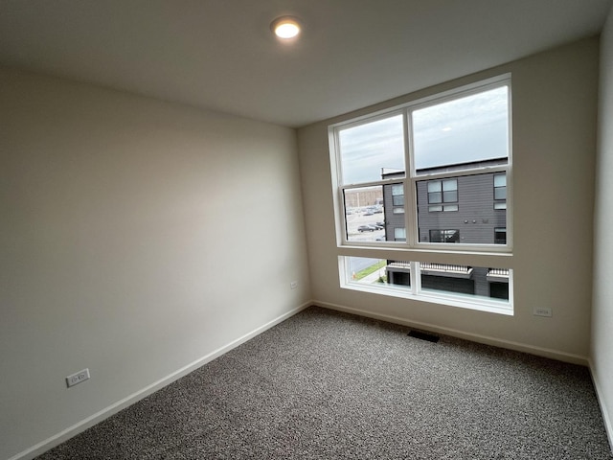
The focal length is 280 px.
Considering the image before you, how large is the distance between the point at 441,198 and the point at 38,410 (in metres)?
3.87

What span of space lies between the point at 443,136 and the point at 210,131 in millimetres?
2478

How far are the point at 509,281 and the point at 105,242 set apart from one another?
3673 mm

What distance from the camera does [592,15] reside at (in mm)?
1778

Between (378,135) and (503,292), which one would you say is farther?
(378,135)

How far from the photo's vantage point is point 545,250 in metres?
2.40

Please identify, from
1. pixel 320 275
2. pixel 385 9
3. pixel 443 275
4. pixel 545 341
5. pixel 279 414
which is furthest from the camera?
pixel 320 275

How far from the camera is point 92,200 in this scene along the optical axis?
85.6 inches

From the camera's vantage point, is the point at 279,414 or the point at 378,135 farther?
the point at 378,135

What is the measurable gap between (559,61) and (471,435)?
111 inches

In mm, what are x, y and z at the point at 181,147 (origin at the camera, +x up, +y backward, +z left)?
(809, -2707, 1220)

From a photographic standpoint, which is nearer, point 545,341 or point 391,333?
point 545,341

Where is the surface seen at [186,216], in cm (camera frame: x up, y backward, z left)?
(14, -275, 119)

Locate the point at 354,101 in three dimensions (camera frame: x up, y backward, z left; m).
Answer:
(1.41, -3.03, -0.53)

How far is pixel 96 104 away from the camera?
2195 millimetres

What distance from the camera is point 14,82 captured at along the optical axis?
185cm

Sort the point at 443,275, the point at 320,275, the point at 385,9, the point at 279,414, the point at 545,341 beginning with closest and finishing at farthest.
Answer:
1. the point at 385,9
2. the point at 279,414
3. the point at 545,341
4. the point at 443,275
5. the point at 320,275

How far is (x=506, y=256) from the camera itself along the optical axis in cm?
260

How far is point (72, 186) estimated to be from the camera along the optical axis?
208 cm

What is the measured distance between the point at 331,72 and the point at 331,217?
74.6 inches

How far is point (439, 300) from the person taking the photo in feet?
10.3

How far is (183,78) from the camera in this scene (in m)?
2.20

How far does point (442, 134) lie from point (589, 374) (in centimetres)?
242
